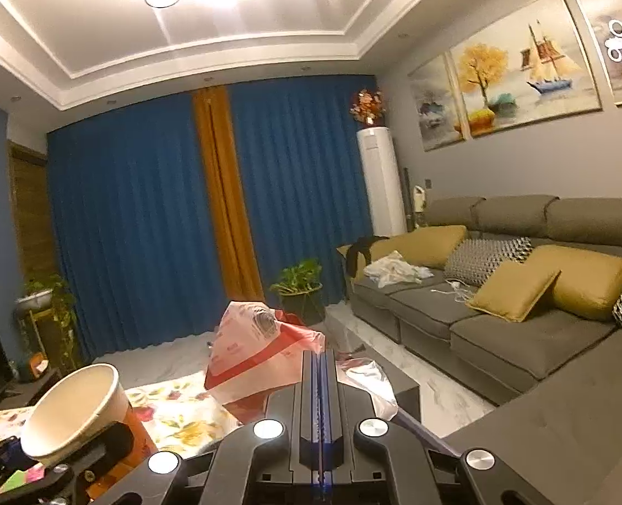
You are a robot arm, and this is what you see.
Along the camera's viewing axis, the point at (553, 296) is four feet out.
The segment joining the point at (433, 90) and the point at (346, 462) has a length of ten feet.
In this image, the depth of the point at (433, 90) is roughly nine feet.
